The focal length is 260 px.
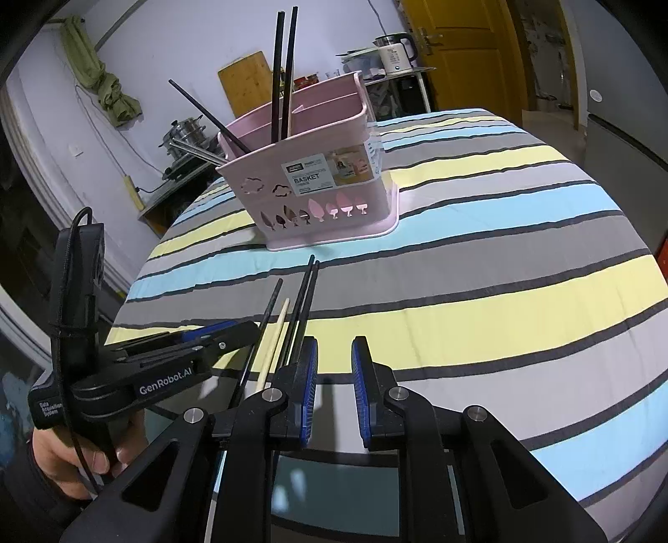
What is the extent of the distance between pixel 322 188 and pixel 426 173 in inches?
5.53

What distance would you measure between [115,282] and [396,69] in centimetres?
187.0

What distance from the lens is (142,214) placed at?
1.128 m

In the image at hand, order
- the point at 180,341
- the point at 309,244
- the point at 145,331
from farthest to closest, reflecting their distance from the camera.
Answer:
the point at 145,331 > the point at 309,244 > the point at 180,341

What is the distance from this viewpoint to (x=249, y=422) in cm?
6.4

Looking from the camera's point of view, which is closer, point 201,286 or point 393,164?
point 201,286

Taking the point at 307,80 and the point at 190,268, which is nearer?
the point at 190,268

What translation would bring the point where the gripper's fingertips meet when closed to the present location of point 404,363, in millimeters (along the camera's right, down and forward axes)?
(43, 14, 18)

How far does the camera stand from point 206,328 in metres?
0.190

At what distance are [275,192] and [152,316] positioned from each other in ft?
0.816

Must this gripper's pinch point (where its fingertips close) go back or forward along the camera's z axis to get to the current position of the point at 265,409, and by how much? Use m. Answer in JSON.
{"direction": "back", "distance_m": 0.059}

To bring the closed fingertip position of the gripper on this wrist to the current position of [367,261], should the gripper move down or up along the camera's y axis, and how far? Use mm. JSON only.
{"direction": "up", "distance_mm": 53}

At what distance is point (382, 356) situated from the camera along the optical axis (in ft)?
0.511

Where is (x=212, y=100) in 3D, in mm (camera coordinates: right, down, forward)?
(-767, -1148, 1214)

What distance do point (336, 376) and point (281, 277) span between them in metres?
0.116

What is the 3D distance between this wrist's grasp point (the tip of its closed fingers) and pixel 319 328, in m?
0.060

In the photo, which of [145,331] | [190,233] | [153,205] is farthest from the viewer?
[153,205]

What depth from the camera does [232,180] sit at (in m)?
0.216

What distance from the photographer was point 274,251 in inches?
10.72

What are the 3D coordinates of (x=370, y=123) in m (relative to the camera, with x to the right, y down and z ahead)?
(0.031, -0.129, 0.181)

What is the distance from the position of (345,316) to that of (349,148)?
12.5 cm

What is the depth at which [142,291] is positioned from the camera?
357 millimetres

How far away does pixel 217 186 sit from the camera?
0.586 m

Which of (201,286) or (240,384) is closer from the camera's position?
(240,384)

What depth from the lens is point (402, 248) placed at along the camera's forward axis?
0.208 m

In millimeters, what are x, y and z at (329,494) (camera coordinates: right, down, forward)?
(-2, 121, 108)

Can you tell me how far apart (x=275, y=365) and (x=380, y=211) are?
155 mm
